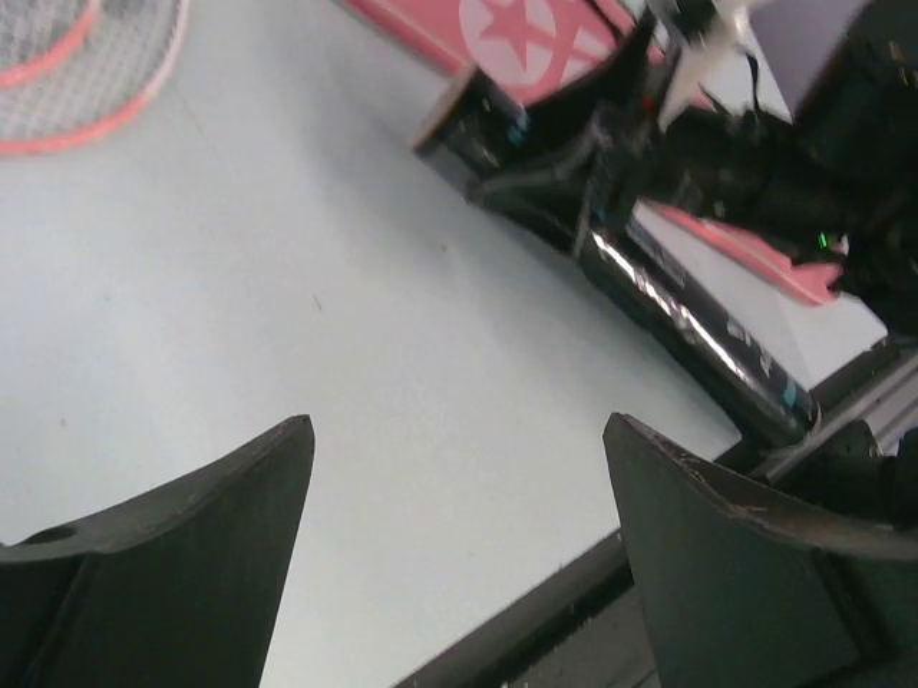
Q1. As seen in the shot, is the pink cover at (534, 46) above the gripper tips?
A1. Yep.

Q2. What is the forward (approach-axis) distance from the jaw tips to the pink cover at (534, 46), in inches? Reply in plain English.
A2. In the gripper's forward direction, the gap from the tips to the pink cover at (534, 46) measures 16.5in.

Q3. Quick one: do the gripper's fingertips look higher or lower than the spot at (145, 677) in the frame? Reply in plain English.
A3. In the frame, the gripper's fingertips appear higher than the spot at (145, 677).

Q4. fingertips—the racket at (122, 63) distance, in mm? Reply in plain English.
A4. The distance from the fingertips to the racket at (122, 63) is 339mm.

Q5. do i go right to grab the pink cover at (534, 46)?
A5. yep

